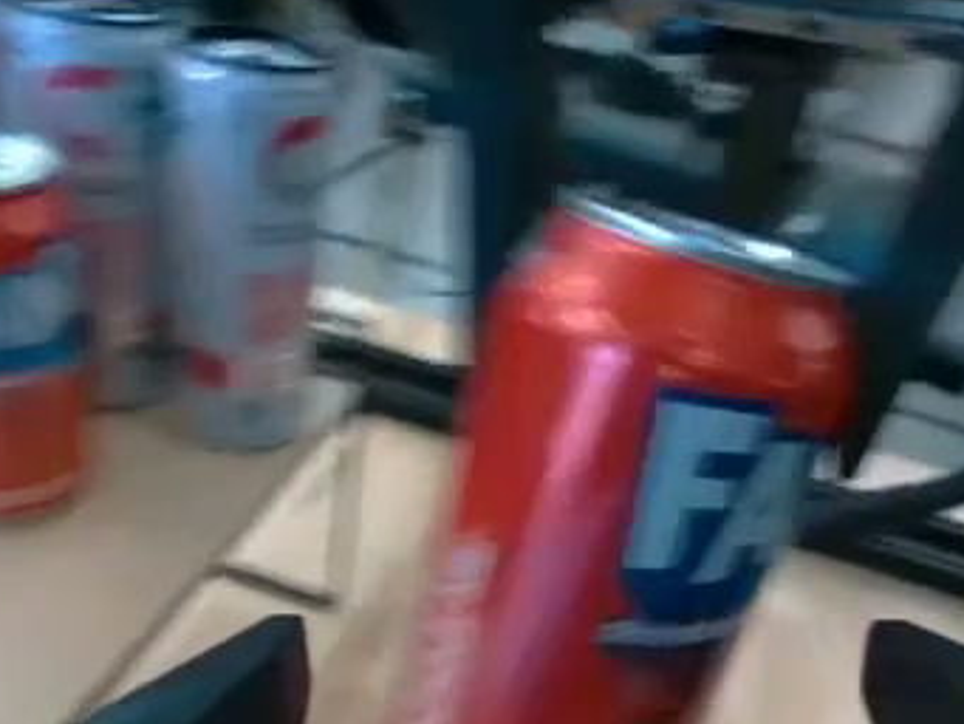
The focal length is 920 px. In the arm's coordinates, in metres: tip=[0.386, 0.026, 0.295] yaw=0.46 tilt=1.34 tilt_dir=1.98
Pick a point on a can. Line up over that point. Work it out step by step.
Can: at (629, 547)
Going straight down, the gripper lands: below the image
Gap right in the image: about 0.013 m
Gap up in the image: about 0.040 m
Image right, in the arm's axes = (cos(yaw), sin(yaw)) = (cos(0.46), sin(0.46)) = (0.896, 0.444)
Image up, in the arm's axes = (-sin(yaw), cos(yaw)) = (-0.444, 0.896)
Move = gap right * image right + gap up * image up = 0.013 * (0.896, 0.444) + 0.040 * (-0.444, 0.896) = (-0.006, 0.042) m
Target = tip + move = (0.386, 0.026) + (-0.006, 0.042) = (0.380, 0.068) m
Length of the move = sqrt((-0.006)^2 + 0.042^2) = 0.042 m
Already lined up (within 0.02 m)? 0.042 >= 0.02, so no
